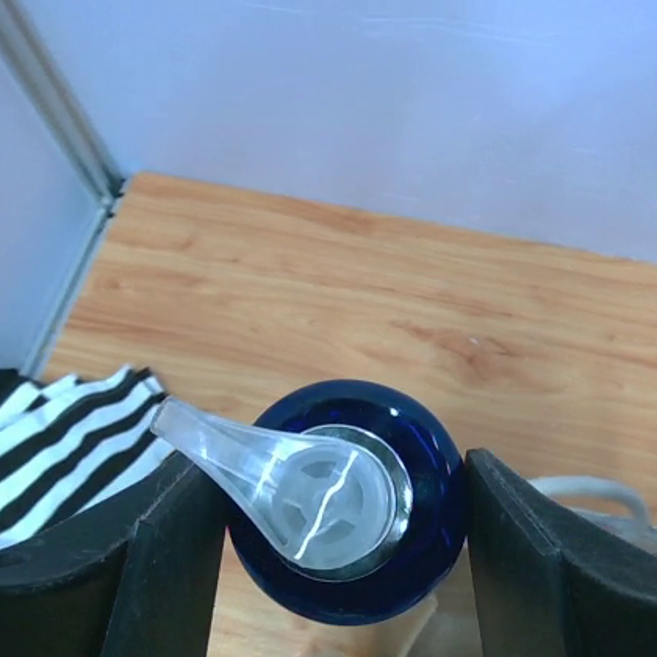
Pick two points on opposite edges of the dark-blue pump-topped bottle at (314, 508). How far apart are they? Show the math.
Physical span ~ 5.1 cm
Edges: (301, 390), (328, 623)
Span in pixels = sqrt((328 - 301)**2 + (623 - 390)**2) = 235 px
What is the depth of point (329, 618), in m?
0.133
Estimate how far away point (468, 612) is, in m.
0.520
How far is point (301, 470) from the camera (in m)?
0.112
